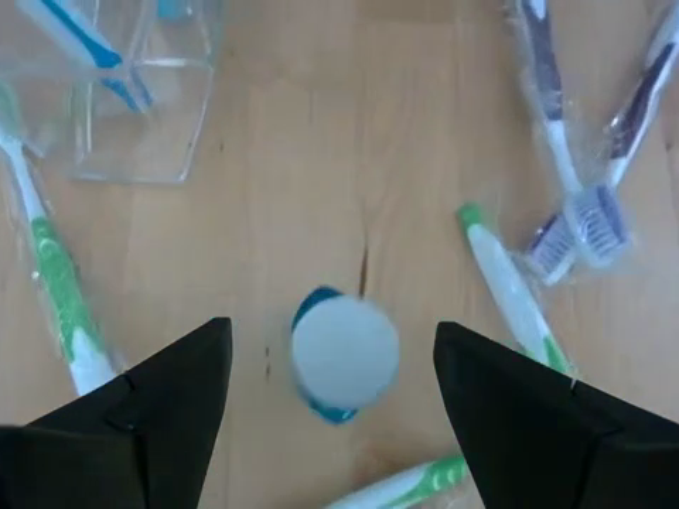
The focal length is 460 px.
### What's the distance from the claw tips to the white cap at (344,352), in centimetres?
1.6 centimetres.

